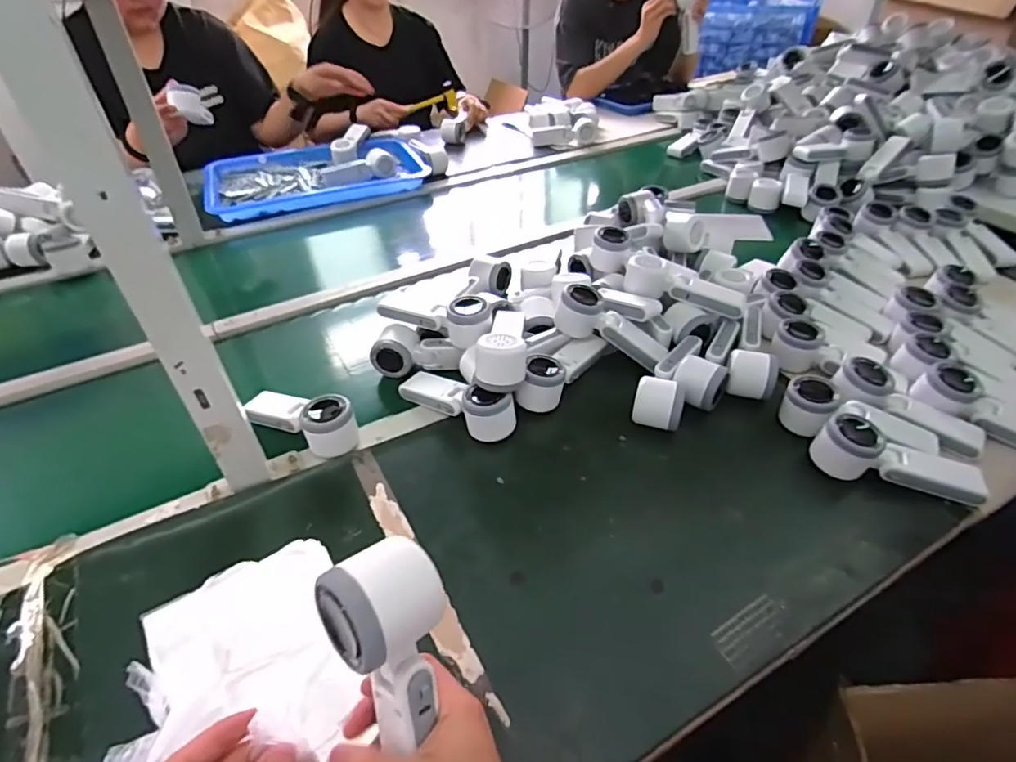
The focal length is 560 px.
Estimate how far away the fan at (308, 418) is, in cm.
66.3
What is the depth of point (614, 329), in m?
0.719
